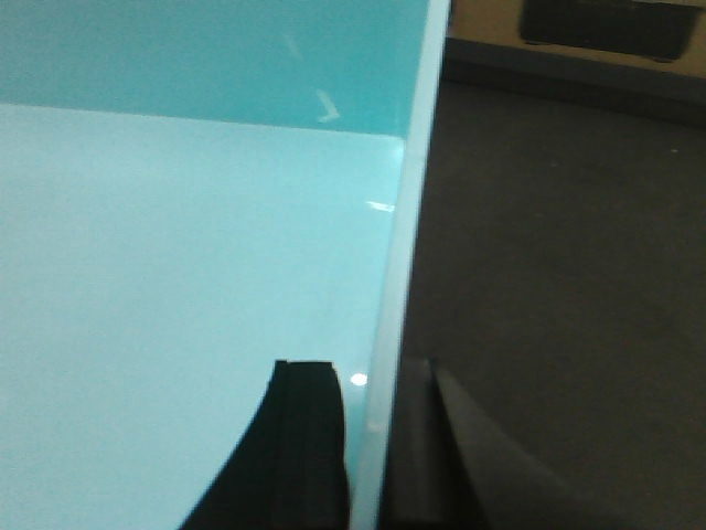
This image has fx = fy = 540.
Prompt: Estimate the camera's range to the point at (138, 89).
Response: 21.7 cm.

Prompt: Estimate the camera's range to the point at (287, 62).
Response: 20.8 cm.

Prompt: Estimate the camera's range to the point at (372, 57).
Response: 20.5 cm.

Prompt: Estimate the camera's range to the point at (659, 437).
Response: 50.6 cm.

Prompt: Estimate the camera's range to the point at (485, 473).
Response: 7.5 cm.

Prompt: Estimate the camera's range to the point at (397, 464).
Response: 8.7 cm.

